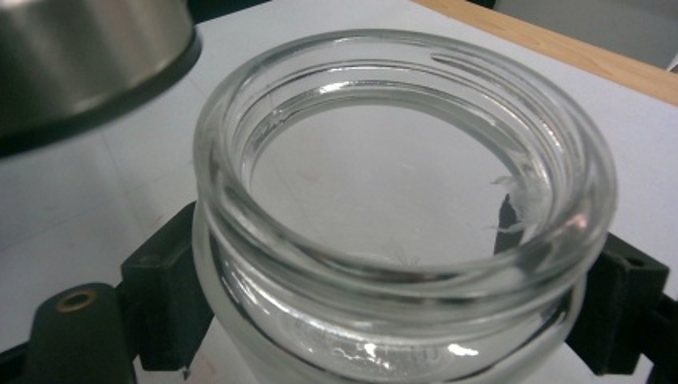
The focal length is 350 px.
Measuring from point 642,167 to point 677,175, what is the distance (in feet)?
0.063

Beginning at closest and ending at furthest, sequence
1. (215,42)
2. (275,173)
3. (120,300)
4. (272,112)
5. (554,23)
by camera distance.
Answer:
(120,300)
(272,112)
(275,173)
(215,42)
(554,23)

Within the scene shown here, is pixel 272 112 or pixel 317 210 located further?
pixel 317 210

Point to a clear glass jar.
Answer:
[400,199]

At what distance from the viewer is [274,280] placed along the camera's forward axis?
6.8cm

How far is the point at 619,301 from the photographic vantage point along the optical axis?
67 mm

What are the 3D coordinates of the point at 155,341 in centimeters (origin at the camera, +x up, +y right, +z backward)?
(-2.9, -3.6, -6.7)

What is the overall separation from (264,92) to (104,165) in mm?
200

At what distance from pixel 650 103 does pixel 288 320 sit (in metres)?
0.355

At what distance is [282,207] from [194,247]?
148 millimetres

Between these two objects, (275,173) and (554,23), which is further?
(554,23)

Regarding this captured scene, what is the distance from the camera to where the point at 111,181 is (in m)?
0.259

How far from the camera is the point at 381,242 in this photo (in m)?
0.205

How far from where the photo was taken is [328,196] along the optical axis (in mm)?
232

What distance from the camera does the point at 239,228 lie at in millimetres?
74

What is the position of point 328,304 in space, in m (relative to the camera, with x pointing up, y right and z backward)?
(-0.021, -0.002, -0.065)

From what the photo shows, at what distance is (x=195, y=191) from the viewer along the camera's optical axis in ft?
0.814

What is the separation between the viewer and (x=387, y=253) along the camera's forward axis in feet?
0.654
